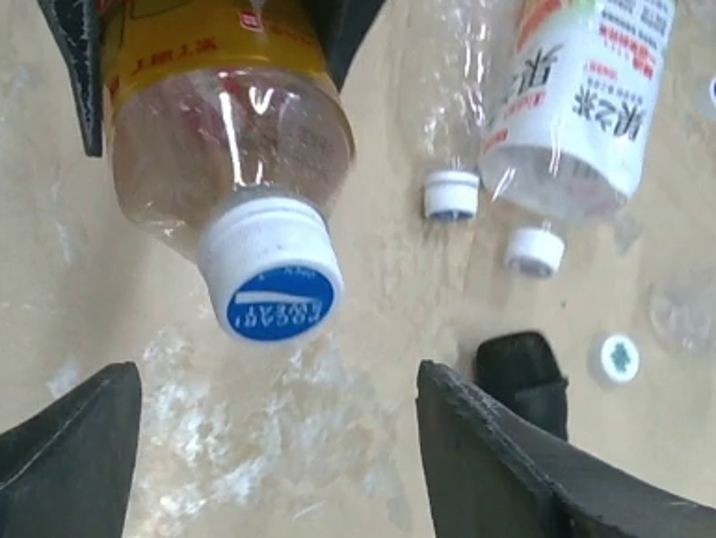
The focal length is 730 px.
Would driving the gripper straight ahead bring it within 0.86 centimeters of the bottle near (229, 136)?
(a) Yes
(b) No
(b)
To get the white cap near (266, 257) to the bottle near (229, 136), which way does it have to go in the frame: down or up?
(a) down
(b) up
(b)
